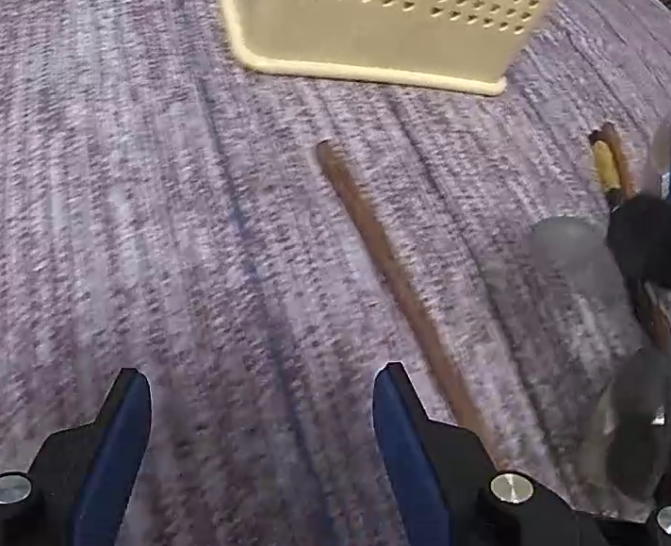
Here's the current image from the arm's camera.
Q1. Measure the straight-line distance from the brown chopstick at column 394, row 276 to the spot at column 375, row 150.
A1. 5.4cm

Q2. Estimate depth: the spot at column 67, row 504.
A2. 7.2cm

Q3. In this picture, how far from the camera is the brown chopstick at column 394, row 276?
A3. 17.8cm

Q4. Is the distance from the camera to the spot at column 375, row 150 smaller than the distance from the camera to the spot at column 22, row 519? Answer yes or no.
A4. no

